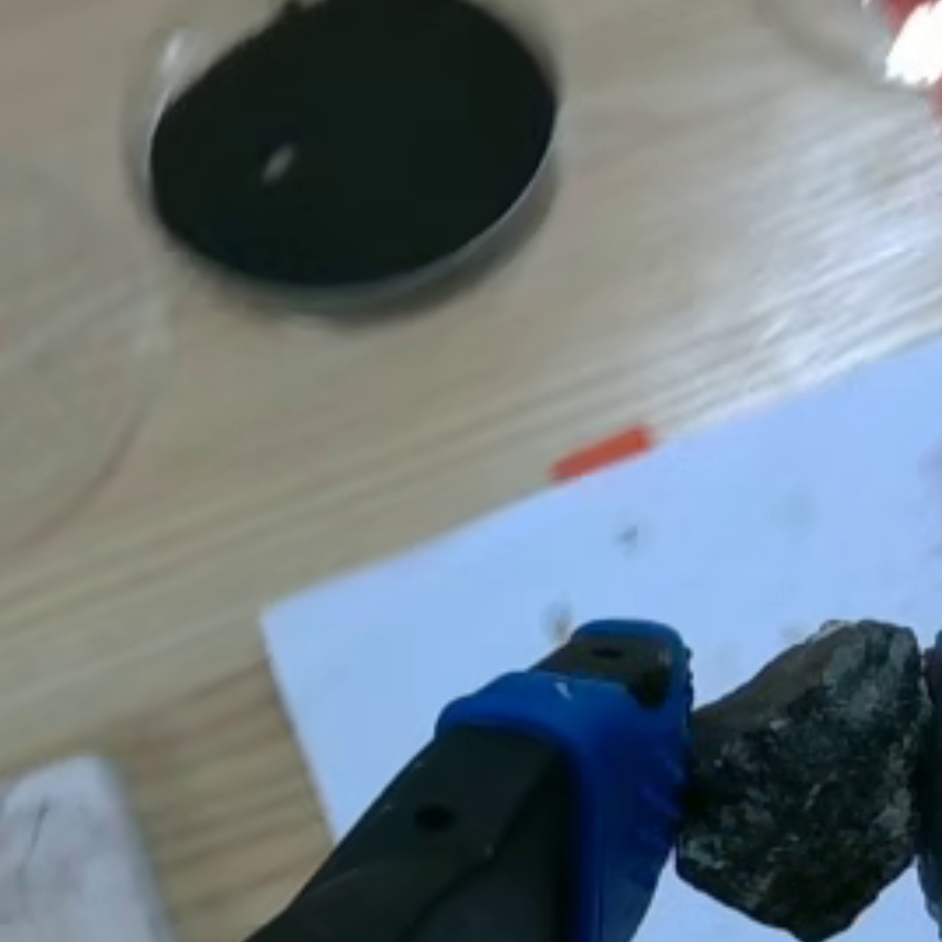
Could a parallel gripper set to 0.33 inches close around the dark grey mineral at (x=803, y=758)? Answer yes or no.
no

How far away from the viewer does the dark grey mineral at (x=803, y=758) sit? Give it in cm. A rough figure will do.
12 centimetres

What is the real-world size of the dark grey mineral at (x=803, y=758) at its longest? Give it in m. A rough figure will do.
0.03 metres

